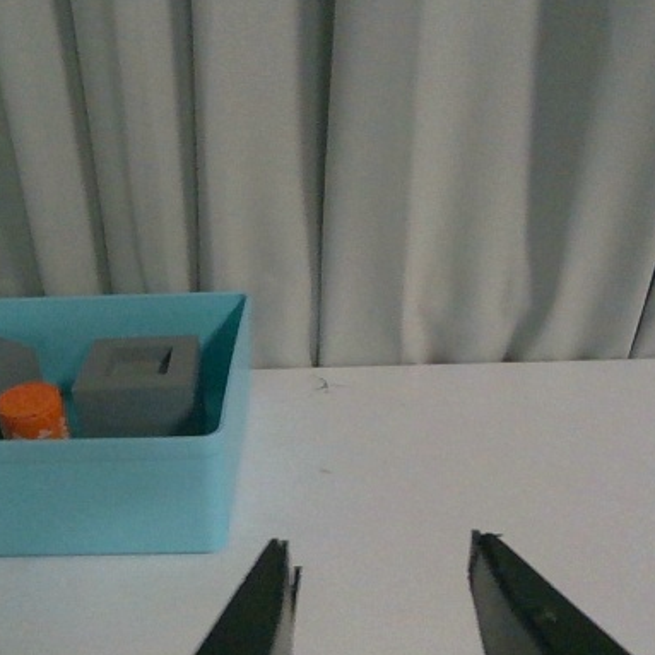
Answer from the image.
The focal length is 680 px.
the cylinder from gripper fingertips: 430 mm.
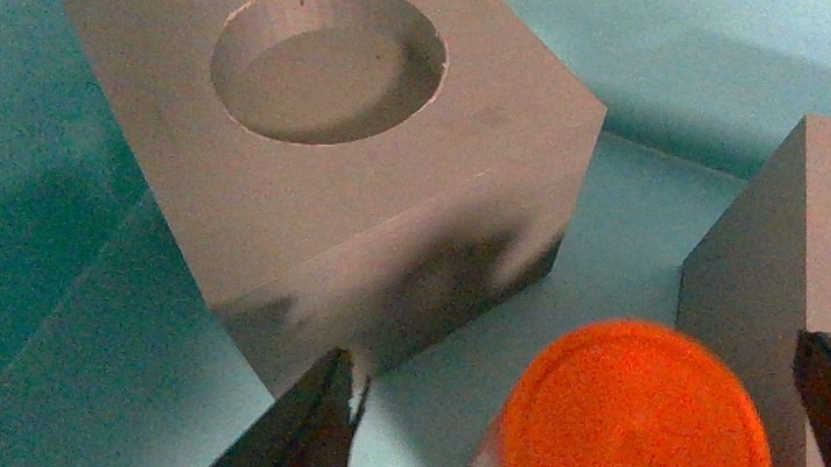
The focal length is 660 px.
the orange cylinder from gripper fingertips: 24 mm.
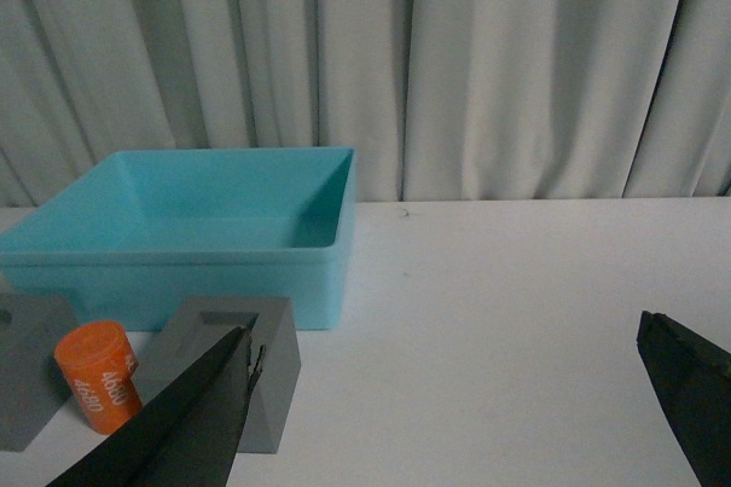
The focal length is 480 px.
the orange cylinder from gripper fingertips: 337 mm.
